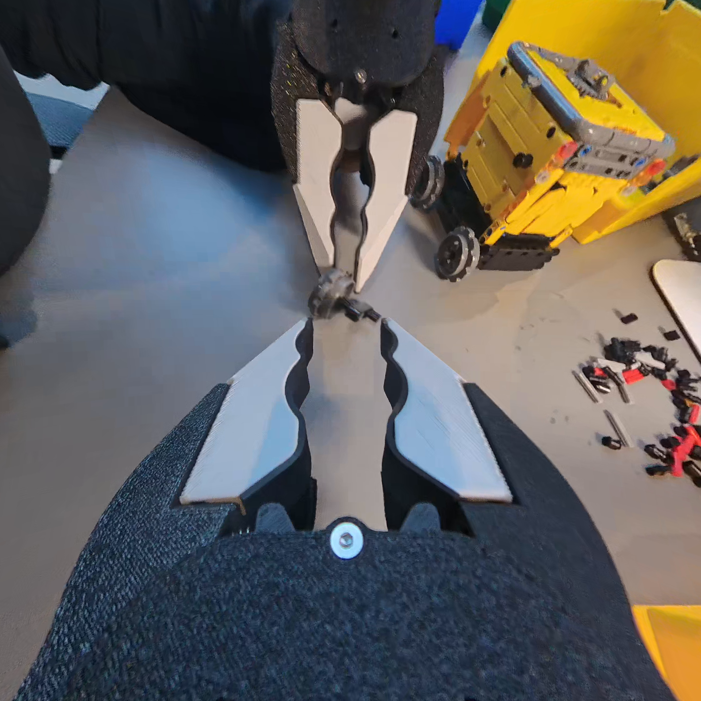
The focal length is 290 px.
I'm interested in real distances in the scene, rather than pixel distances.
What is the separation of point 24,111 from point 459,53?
51.7 cm

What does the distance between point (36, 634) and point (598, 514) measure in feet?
0.928

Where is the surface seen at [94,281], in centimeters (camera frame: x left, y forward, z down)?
(16.2, 18.6, -4.4)

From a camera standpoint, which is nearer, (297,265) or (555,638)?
(555,638)

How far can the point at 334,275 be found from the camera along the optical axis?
0.173 m

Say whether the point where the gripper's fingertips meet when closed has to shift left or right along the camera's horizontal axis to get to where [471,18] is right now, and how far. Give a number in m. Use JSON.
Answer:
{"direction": "right", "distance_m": 0.162}

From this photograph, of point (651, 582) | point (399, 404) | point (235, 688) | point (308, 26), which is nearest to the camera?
point (235, 688)

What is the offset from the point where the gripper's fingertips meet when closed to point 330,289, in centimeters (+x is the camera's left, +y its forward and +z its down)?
(1.1, 1.9, -2.1)

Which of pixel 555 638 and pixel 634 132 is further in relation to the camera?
pixel 634 132

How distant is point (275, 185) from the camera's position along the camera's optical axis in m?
0.250

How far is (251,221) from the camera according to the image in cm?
22.9

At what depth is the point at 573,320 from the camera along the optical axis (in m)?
0.243

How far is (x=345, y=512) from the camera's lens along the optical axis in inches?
6.13

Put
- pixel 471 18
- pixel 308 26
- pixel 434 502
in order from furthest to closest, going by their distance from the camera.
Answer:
pixel 471 18 → pixel 308 26 → pixel 434 502

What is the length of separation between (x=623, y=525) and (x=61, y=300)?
36.6cm

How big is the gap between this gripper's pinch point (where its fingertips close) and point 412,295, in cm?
9.1

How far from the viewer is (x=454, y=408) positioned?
8.5cm

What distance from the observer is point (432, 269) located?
0.240m

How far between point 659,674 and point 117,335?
0.759 feet

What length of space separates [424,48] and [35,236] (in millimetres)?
260

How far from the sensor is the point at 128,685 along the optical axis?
37mm

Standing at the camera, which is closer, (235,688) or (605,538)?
(235,688)

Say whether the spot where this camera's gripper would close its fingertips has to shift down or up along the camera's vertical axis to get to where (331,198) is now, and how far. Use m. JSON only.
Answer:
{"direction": "up", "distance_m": 0.074}

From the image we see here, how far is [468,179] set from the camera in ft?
0.803

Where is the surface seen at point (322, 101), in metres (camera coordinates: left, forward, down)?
(0.015, 0.158, -0.134)

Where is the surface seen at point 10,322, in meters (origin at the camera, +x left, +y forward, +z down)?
(0.193, 0.167, -0.016)

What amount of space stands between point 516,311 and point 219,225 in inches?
9.47
